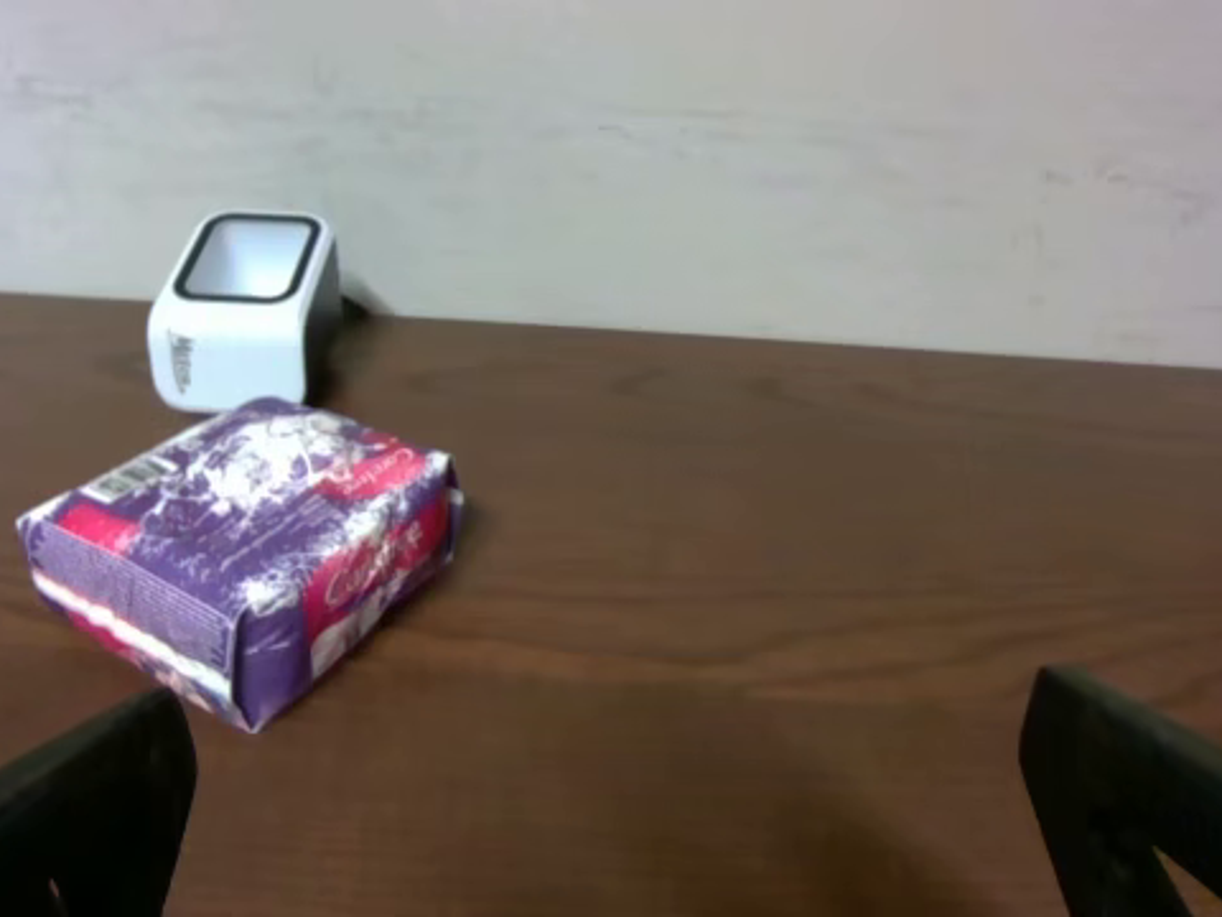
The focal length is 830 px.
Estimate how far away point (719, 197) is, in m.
0.558
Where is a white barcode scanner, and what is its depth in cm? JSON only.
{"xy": [245, 309], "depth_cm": 45.5}
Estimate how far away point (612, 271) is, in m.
0.588
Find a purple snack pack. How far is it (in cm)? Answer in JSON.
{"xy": [227, 559], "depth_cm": 28.2}
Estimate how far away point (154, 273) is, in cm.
60.8
